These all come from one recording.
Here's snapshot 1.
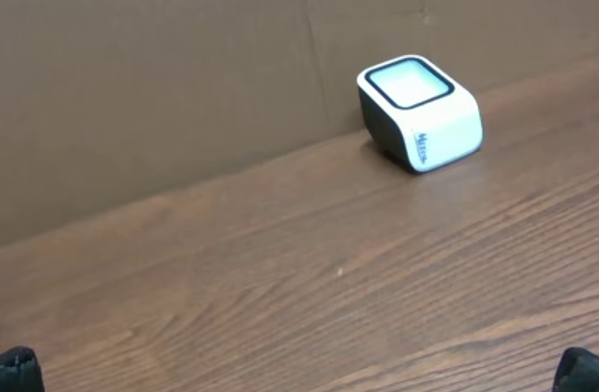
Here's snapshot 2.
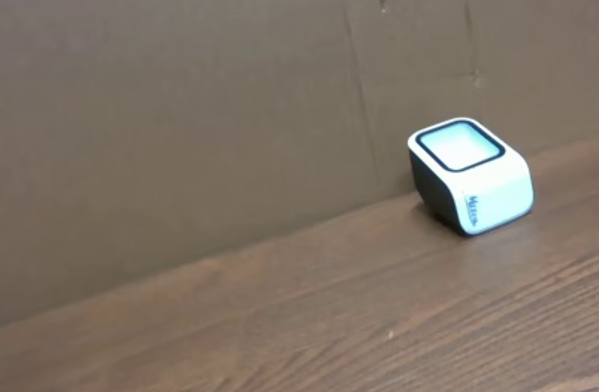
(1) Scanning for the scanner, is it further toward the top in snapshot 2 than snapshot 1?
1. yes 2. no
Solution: 2
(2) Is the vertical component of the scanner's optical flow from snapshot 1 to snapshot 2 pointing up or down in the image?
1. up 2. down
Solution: 2
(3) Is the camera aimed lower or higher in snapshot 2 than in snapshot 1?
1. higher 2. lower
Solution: 1
